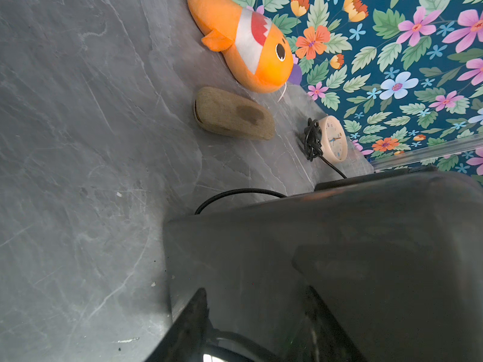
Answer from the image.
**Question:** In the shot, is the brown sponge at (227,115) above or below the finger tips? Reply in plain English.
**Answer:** In the shot, the brown sponge at (227,115) is above the finger tips.

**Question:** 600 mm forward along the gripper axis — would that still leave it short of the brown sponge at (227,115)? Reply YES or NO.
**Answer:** NO

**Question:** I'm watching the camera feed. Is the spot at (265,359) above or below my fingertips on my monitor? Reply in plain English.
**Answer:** The spot at (265,359) appears below the fingertips in the 2D image.

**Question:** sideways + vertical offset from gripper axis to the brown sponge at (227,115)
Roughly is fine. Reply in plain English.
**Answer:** The offset is 49 mm to the left and 34 mm up.

